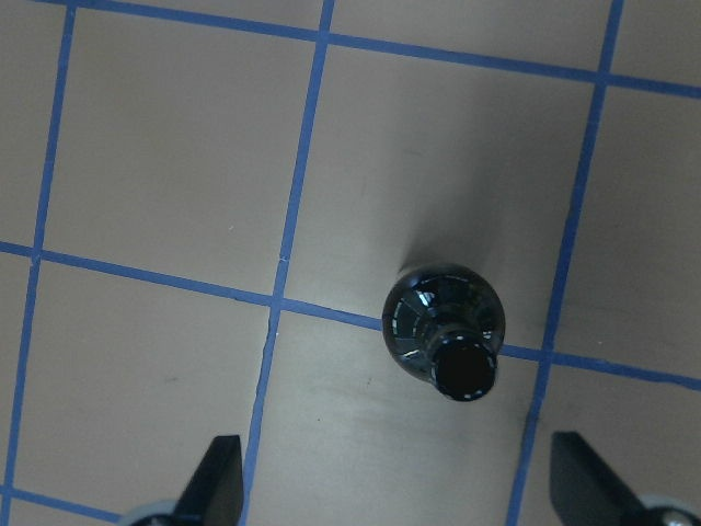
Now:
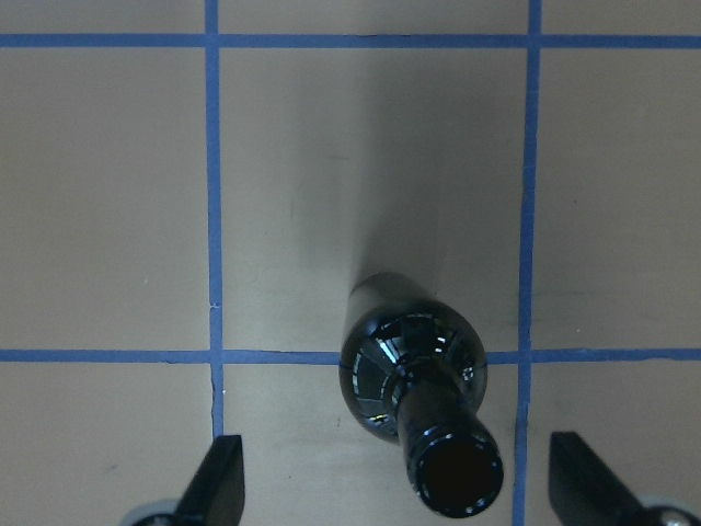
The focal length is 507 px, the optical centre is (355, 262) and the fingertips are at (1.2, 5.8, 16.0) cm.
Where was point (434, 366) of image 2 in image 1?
[461, 314]
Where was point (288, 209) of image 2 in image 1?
[360, 189]
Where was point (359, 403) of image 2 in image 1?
[396, 342]
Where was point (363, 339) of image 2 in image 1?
[405, 290]
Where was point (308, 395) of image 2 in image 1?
[347, 351]
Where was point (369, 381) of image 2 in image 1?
[406, 324]
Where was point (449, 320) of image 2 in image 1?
[481, 287]
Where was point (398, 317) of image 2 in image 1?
[438, 275]
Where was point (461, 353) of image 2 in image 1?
[485, 316]
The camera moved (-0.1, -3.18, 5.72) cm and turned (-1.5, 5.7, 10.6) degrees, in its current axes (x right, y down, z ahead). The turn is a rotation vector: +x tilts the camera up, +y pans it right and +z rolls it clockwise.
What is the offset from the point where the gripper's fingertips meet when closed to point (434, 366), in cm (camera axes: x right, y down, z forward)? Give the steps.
Same point in image 1: (461, 314)
Lens distortion: small
Without the rotation = (461, 314) rotated by (1.5, -5.7, -10.6) degrees = (416, 285)
Disparity in y = 285 - 366 = -81 px
Pixels from centre = 285 - 262 = 23 px
Depth = (focal length × move down - pixels from centre × move ahead) / disparity = (507 × (-3.18) - 23 × 5.72) / (-81) = (-1612.26 - 131.56) / (-81) = -1743.82 / (-81) = 21.5 cm
Right of the camera = (x - centre x) × depth / focal length = (434 - 355) × 21.5 / 507 = 3.4 cm
Down from the camera = (y - centre y) × depth / focal length = (366 - 262) × 21.5 / 507 = 4.4 cm
Offset = (right, down, depth) - fingertips = (3.4, 4.4, 21.5) - (1.2, 5.8, 16.0) = (2.2, -1.4, 5.5) cm
If I closed now, would that point be between the fingertips? no
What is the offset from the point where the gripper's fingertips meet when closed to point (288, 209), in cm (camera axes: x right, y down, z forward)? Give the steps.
Same point in image 1: (360, 189)
Lens distortion: small
Without the rotation = (360, 189) rotated by (1.5, -5.7, -10.6) degrees = (295, 180)
Disparity in y = 180 - 209 = -29 px
Pixels from centre = 180 - 262 = -82 px
Depth = (focal length × move down - pixels from centre × move ahead) / disparity = (507 × (-3.18) - (-82) × 5.72) / (-29) = (-1612.26 - (-469.04)) / (-29) = -1143.22 / (-29) = 39.4 cm
Right of the camera = (x - centre x) × depth / focal length = (288 - 355) × 39.4 / 507 = -5.2 cm
Down from the camera = (y - centre y) × depth / focal length = (209 - 262) × 39.4 / 507 = -4.1 cm
Offset = (right, down, depth) - fingertips = (-5.2, -4.1, 39.4) - (1.2, 5.8, 16.0) = (-6.4, -9.9, 23.4) cm
If I closed now, would that point be between the fingertips? no
